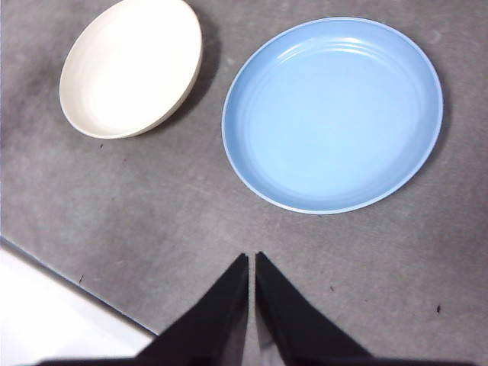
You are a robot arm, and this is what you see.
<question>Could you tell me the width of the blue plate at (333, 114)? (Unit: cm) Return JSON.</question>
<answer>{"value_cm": 20}</answer>
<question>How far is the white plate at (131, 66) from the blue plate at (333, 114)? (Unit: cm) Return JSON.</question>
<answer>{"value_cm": 27}</answer>
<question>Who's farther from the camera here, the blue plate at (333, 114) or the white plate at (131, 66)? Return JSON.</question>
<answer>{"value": "white plate"}</answer>
